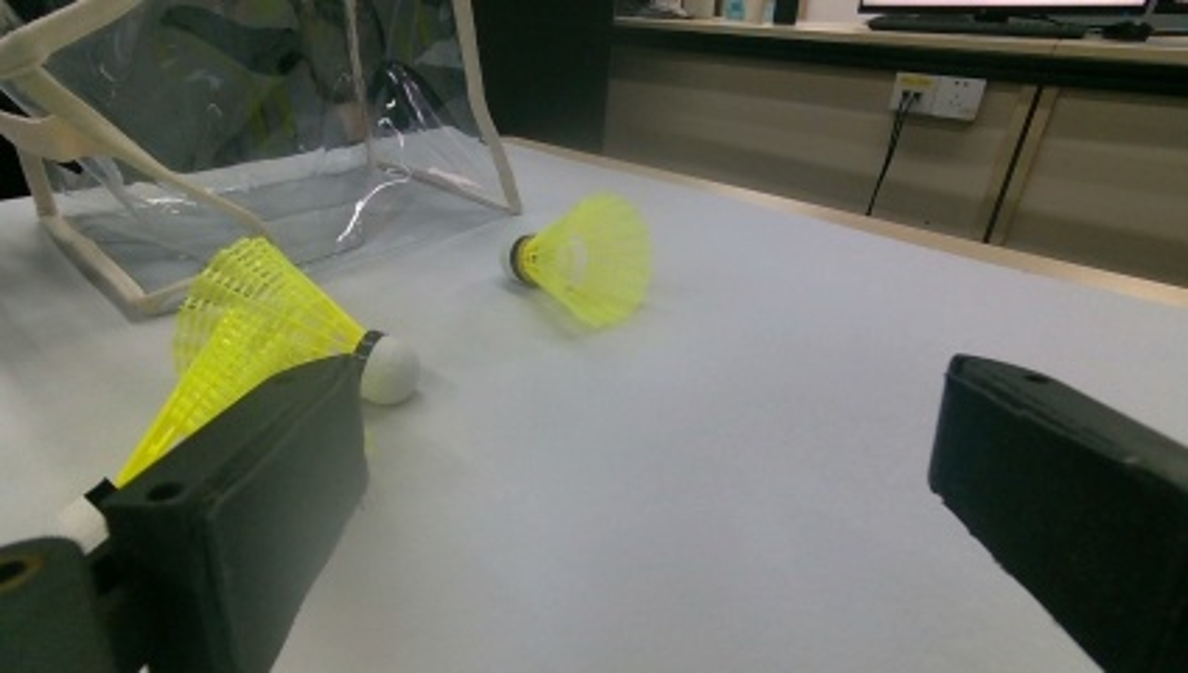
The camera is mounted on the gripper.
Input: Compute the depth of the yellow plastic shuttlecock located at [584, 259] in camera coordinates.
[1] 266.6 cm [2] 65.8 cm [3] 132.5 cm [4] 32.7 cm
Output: 4
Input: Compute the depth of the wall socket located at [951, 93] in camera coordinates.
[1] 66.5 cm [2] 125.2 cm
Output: 2
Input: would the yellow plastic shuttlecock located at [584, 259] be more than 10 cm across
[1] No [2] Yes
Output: 1
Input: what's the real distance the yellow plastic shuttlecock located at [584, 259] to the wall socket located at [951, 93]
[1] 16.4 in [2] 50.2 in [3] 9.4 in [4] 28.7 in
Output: 2
